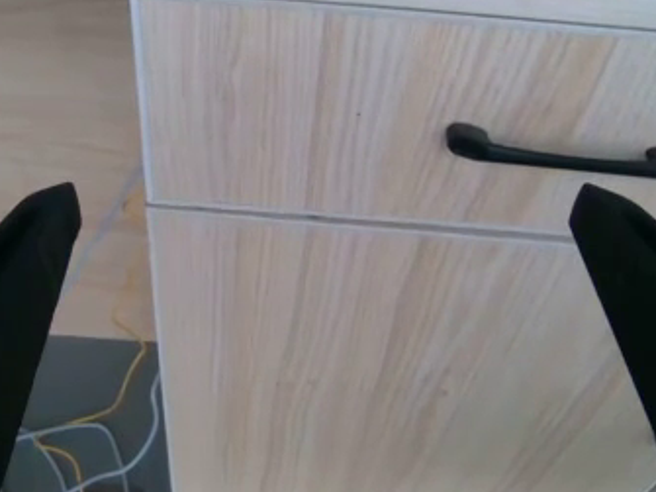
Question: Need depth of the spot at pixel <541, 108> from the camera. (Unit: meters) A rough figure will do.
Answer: 0.32m

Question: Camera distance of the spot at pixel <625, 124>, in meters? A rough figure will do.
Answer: 0.33m

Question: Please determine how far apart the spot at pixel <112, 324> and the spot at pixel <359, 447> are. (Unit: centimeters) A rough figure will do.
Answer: 79cm

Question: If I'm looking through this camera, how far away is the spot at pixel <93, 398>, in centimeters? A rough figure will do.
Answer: 114cm

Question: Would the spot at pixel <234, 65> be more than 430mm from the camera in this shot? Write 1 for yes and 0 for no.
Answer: 0

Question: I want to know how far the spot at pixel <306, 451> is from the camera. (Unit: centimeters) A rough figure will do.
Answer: 56cm

